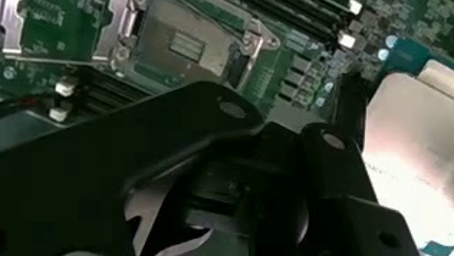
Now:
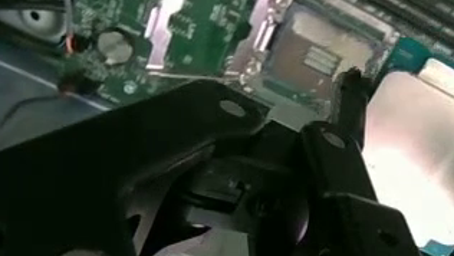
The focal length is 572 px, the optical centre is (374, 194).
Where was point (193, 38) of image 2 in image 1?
[63, 25]
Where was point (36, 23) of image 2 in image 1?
out of view
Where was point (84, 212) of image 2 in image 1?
on the gripper
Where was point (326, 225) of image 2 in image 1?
on the gripper
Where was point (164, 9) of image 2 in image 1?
out of view
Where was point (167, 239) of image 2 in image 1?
on the gripper
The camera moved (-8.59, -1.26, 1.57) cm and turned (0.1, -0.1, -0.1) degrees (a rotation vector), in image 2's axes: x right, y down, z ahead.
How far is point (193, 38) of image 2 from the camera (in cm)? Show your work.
Same point in image 1: (63, 25)
Lens distortion: small
Without the rotation = (63, 25) rotated by (-0.1, 0.1, 0.1) degrees = (65, 26)
Parallax in x = 65 − 193 = -128 px
Pixels from centre = 65 − 374 = -309 px
Depth = (focal length × move right − pixels from centre × move ahead) / parallax = (572 × (-8.59) − (-309) × 1.57) / (-128) = (-4913.48 − (-485.13)) / (-128) = -4428.35 / (-128) = 34.6 cm
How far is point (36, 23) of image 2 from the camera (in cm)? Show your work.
Same point in image 1: out of view, so can't triangulate
Depth by eye ≈ 35.2 cm
